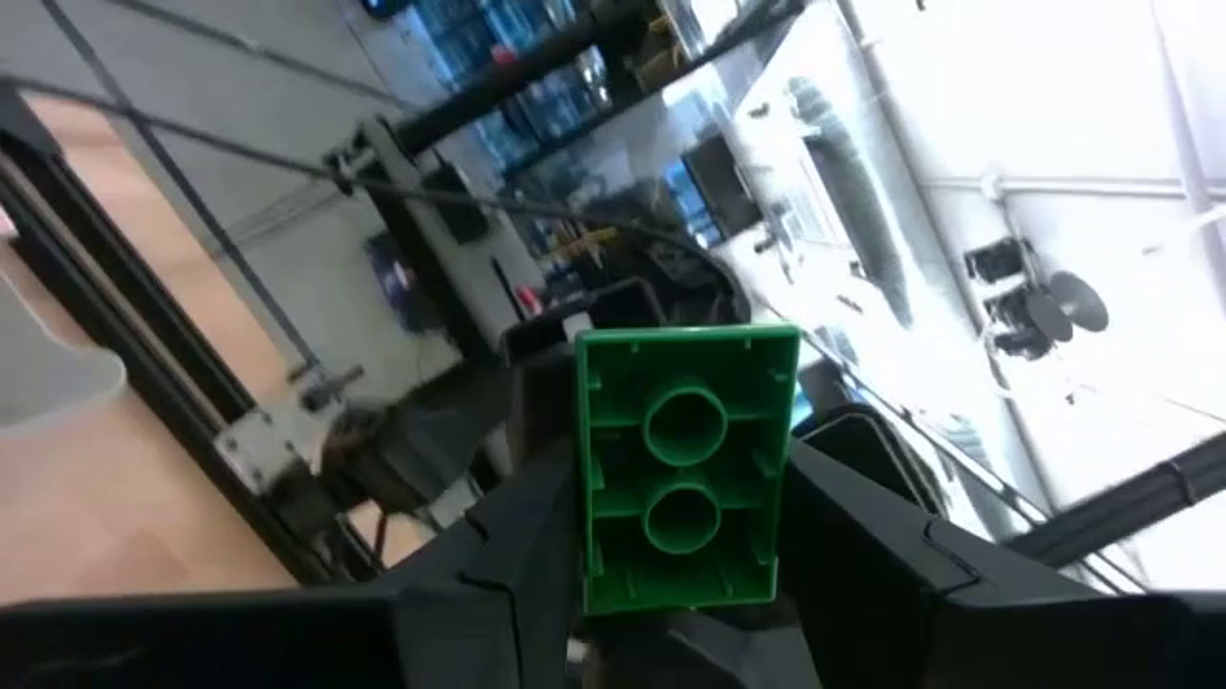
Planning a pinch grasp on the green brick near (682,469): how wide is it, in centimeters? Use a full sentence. To fit around the green brick near (682,469), the fingers should spread 3.1 centimeters.
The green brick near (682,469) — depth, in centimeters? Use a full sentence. The green brick near (682,469) is at a depth of 9.9 centimeters.
